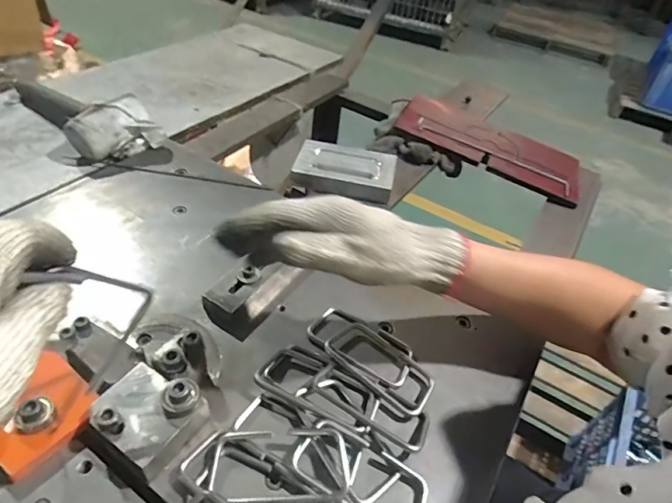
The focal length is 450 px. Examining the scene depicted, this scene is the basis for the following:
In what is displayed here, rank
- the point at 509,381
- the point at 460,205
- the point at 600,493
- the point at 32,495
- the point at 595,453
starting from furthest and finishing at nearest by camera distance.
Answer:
the point at 595,453, the point at 460,205, the point at 509,381, the point at 32,495, the point at 600,493

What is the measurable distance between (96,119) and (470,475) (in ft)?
2.04

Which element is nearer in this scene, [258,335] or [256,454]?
[256,454]

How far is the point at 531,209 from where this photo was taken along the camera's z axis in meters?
0.76

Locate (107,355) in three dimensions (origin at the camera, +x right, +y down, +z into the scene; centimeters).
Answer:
(-19.7, 9.0, 38.5)

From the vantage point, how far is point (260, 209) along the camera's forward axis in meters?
0.33

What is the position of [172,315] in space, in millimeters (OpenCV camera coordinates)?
(-165, 65, 451)

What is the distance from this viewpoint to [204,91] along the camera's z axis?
865mm

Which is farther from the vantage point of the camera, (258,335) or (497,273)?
(258,335)

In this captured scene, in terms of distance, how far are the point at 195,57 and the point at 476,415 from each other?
94.3 centimetres

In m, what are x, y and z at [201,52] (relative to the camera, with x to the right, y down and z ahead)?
(-0.310, -0.458, 1.020)

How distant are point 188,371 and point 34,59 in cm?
255.7

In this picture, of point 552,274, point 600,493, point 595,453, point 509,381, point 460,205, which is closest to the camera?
point 600,493

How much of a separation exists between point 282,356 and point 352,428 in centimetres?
9.5

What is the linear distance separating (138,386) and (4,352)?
191 millimetres

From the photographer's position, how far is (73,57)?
120.5 centimetres

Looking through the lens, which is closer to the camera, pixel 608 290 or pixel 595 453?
pixel 608 290

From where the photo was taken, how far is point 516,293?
1.275 feet

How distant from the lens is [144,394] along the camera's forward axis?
1.167ft

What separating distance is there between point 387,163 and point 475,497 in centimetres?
44.9

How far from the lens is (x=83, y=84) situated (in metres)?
0.87

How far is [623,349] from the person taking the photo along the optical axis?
1.276 feet

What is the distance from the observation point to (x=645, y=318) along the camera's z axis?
1.230 feet
